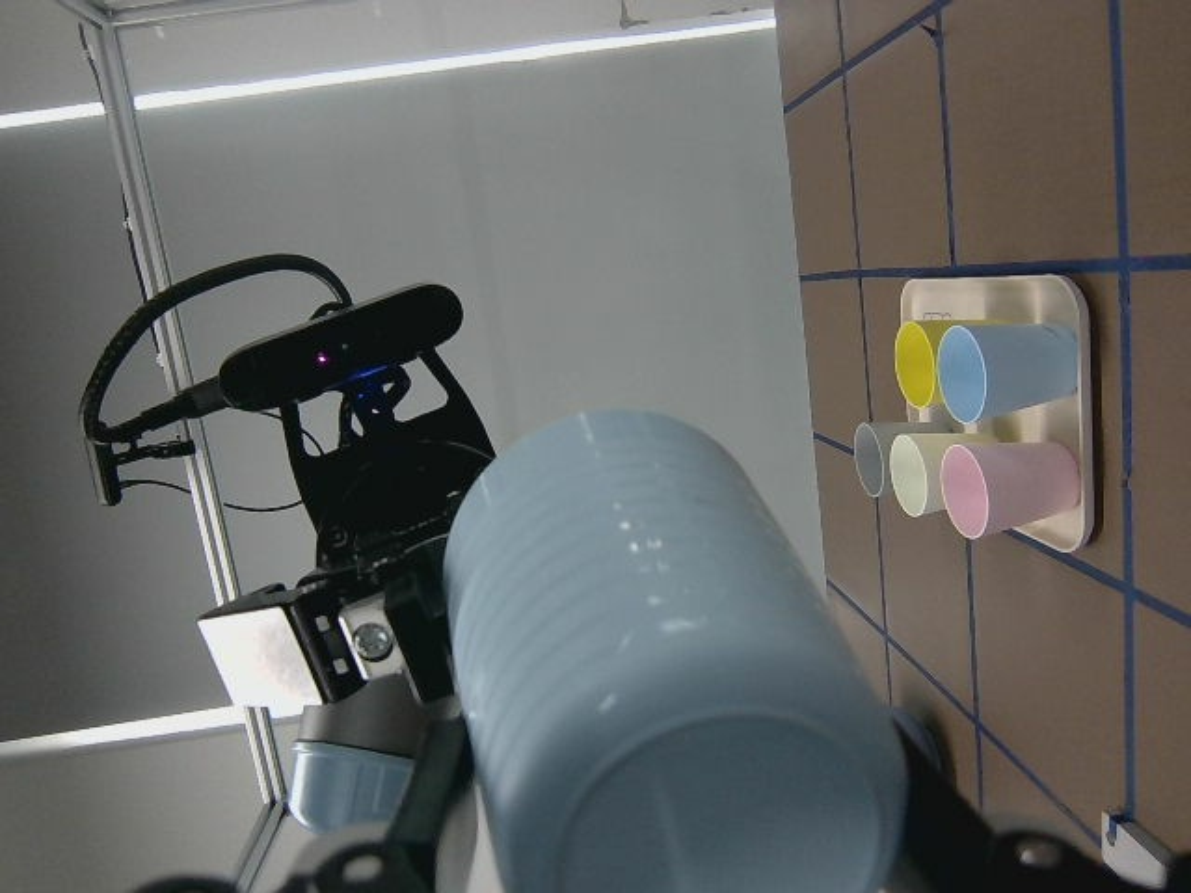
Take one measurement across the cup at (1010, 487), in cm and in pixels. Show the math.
Physical span ≈ 6.6 cm
Opposite edges: (1008, 444), (1013, 528)
Span in the image = √((1013 - 1008)² + (528 - 444)²) = 84 px
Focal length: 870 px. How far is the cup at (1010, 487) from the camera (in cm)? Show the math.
Depth = focal length · physical span / span in the image = 870 · 6.6 / 84 = 68.4 cm
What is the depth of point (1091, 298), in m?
0.632
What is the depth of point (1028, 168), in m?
0.684
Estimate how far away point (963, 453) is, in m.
0.690
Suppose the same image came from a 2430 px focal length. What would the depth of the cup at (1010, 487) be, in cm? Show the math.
Depth = focal length · physical span / span in the image = 2430 · 6.6 / 84 = 190.9 cm
